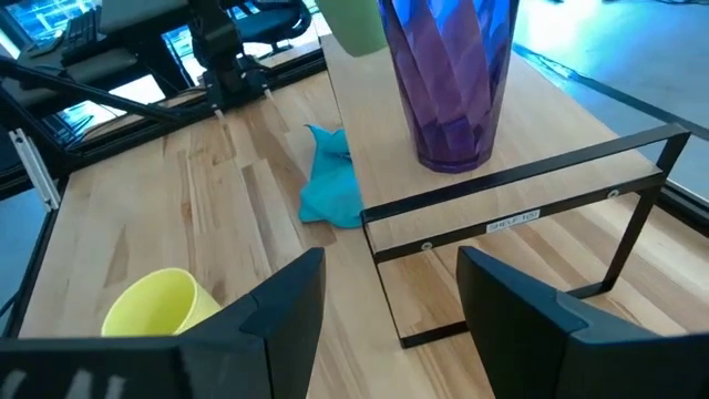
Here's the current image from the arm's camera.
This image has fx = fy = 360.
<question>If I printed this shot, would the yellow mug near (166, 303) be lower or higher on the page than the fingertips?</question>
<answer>Lower.</answer>
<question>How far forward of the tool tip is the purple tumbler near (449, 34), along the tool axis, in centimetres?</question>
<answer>11.9 cm.</answer>
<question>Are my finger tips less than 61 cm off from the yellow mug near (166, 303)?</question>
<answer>Yep.</answer>
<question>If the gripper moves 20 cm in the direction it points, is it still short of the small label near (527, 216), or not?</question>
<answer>Nope.</answer>
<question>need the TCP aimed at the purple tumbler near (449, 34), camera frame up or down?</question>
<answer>Up.</answer>
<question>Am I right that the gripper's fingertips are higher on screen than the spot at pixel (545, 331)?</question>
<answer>Yep.</answer>
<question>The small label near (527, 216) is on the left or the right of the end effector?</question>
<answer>Right.</answer>
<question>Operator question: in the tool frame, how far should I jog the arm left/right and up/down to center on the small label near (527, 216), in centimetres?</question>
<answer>Right 10.1 cm and down 3.9 cm.</answer>
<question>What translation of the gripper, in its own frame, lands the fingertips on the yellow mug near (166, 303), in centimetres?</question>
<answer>Left 20.5 cm, down 16.5 cm and forward 20.2 cm.</answer>
